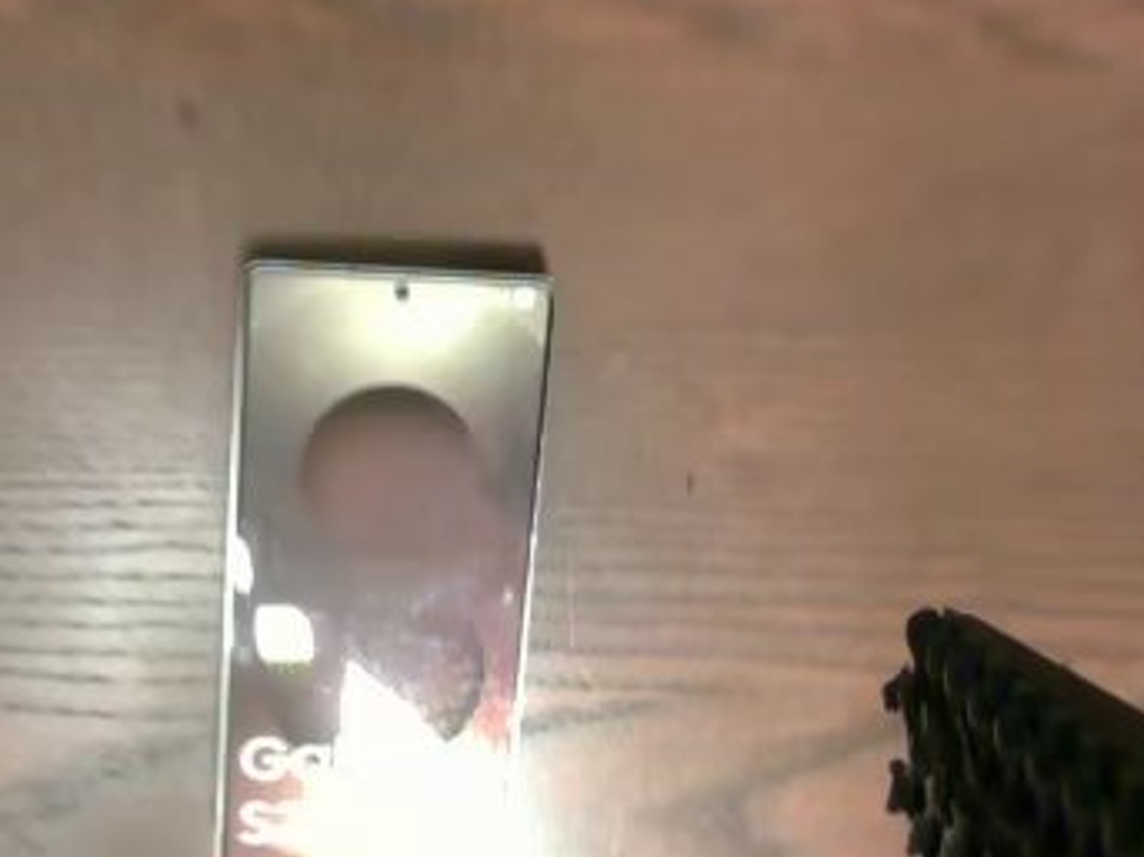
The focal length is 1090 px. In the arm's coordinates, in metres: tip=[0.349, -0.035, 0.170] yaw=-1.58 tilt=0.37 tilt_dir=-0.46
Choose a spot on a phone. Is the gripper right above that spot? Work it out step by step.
Phone: pixel (388, 351)
Where the gripper would land: (306, 338)
Offset right in the picture ≈ 0.020 m
Offset up in the picture ≈ -0.003 m
Picture right, in the arm's axes = (cos(yaw), sin(yaw)) = (cos(-1.58), sin(-1.58)) = (-0.009, -1.000)
Picture up, in the arm's axes = (-sin(yaw), cos(yaw)) = (1.000, -0.009)
Move = offset right × picture right + offset up × picture up = 0.020 × (-0.009, -1.000) + (-0.003) × (1.000, -0.009) = (-0.003, -0.020) m
New position = tip + move = (0.349, -0.035) + (-0.003, -0.020) = (0.346, -0.055) m
Distance to move = √((-0.003)² + (-0.020)²) = 0.02022 m
Lined up (within 0.02 m)? 0.02022 ≥ 0.02, so no
